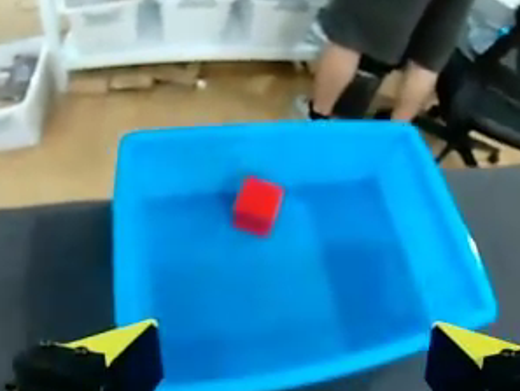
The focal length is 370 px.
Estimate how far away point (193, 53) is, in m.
1.26
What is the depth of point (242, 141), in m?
0.25
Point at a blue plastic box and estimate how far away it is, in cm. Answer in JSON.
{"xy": [370, 260], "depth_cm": 29.2}
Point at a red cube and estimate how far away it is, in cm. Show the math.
Location: (261, 199)
Edges: (248, 230), (265, 182)
Size in the image = √((265 - 248)² + (230 - 182)²) = 51 px
Real size ≈ 3.8 cm
Depth = focal length × real size / size in the image = 370 × 3.8 / 51 = 27.6 cm
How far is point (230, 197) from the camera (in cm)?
29.3
